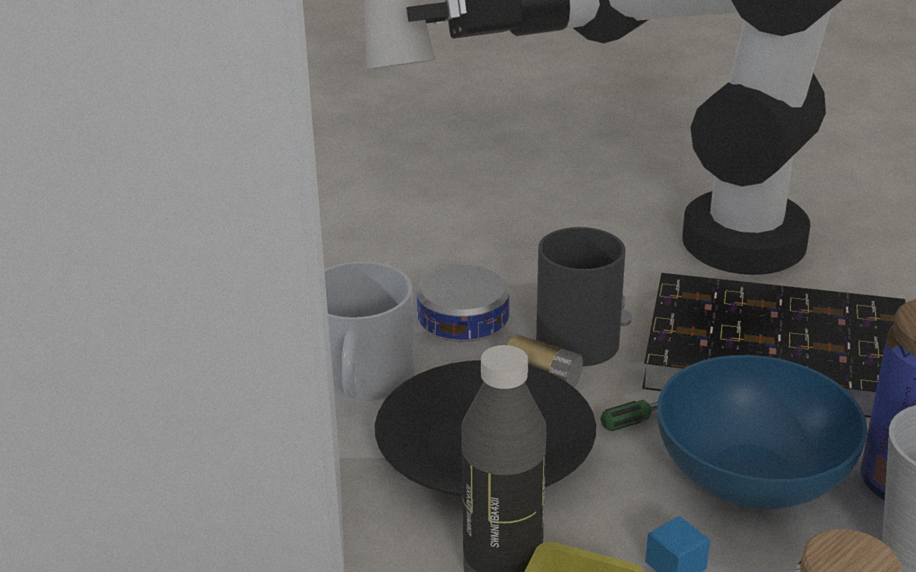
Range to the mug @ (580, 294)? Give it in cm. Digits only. 108
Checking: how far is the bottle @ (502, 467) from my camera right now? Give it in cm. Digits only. 83
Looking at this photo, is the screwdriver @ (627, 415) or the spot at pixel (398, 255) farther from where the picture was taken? spot at pixel (398, 255)
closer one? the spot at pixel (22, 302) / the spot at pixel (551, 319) spot at pixel (22, 302)
